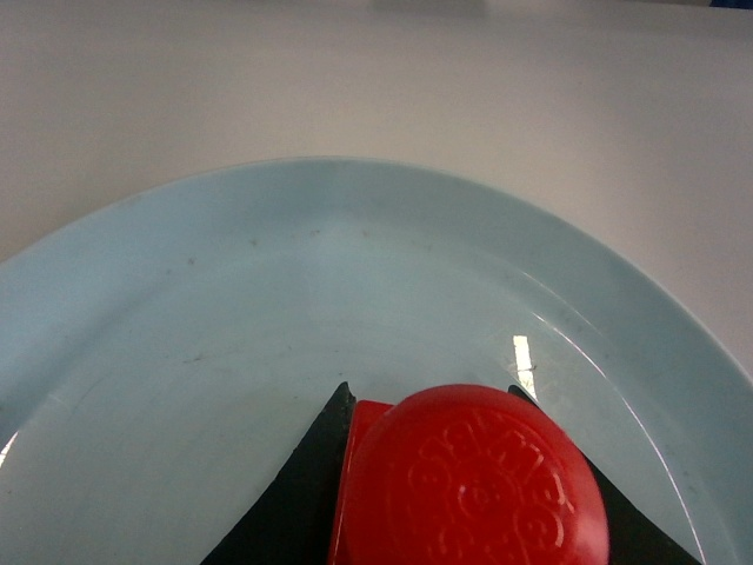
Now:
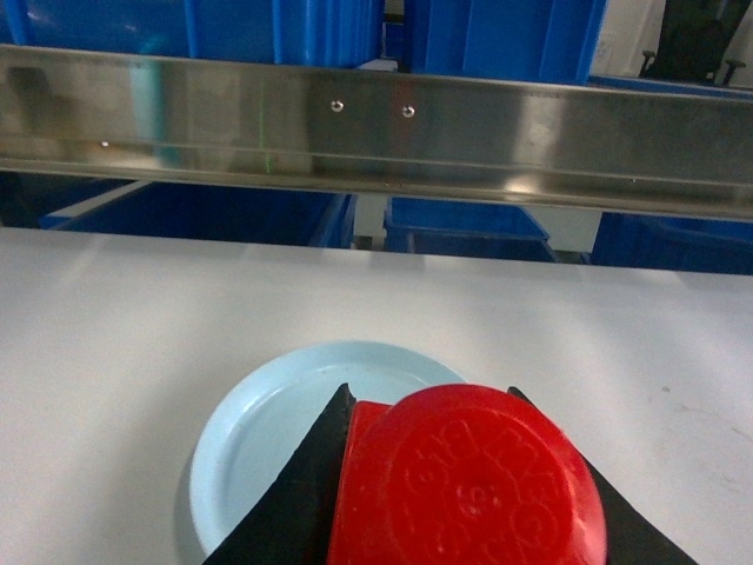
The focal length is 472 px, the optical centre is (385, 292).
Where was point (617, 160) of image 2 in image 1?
out of view
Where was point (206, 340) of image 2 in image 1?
out of view
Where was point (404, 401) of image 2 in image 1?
on the gripper
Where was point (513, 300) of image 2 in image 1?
[668, 77]
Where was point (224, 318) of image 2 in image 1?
[46, 104]
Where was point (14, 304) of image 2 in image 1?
out of view
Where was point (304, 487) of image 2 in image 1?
on the gripper
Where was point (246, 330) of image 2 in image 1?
[91, 129]
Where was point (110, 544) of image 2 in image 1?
out of view
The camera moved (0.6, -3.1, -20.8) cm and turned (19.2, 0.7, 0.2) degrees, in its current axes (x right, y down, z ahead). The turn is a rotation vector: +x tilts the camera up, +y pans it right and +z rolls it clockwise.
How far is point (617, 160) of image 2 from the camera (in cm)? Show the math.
Match in image 1: out of view, so can't triangulate
Depth ≈ 39.9 cm
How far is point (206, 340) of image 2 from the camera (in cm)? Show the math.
Match in image 1: out of view, so can't triangulate
Depth ≈ 37.2 cm
